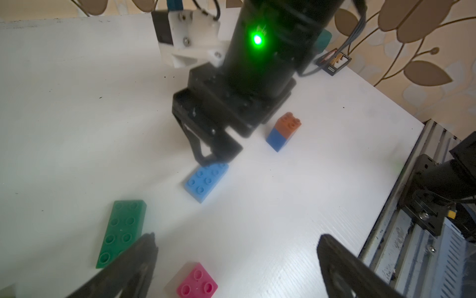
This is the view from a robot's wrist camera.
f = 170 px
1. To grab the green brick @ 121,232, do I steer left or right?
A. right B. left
B.
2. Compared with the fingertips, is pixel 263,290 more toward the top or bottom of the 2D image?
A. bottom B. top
A.
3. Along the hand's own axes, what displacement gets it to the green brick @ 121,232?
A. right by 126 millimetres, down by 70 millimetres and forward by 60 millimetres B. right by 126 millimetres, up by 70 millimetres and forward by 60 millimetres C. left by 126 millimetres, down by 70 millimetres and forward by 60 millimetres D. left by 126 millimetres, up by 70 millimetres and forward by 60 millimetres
C.
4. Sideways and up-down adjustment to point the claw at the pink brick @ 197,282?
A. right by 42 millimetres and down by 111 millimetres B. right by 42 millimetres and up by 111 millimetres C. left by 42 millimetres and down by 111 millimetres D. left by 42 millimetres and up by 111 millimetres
C.
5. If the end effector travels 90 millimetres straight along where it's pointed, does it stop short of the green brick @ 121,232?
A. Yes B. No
B.
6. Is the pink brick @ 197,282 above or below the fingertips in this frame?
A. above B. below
B.
